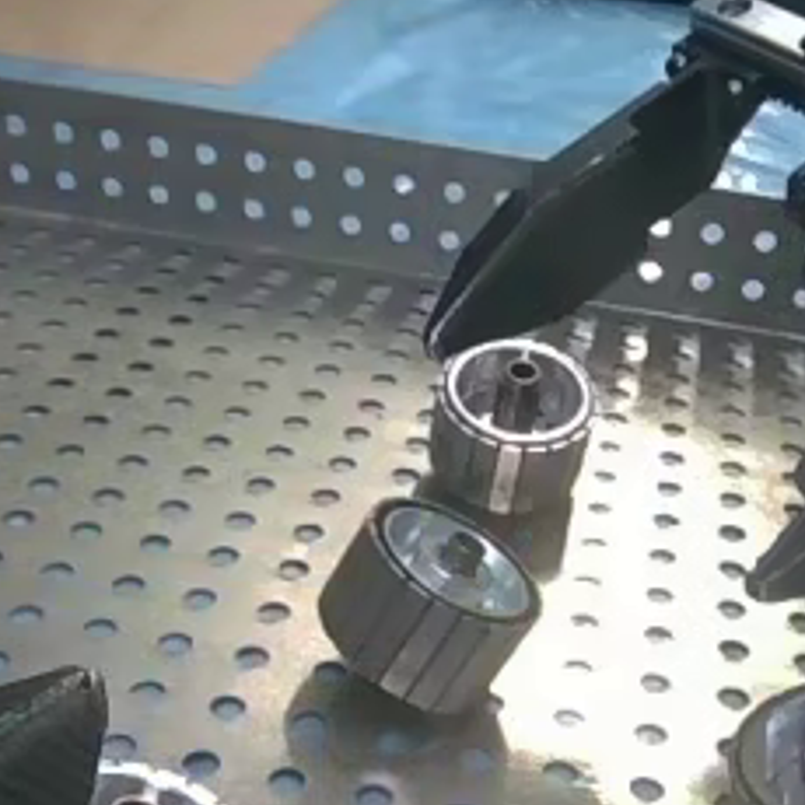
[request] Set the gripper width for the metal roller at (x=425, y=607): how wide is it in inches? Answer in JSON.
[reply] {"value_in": 1.3}
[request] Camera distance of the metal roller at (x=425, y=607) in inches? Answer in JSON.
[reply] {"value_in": 9.1}
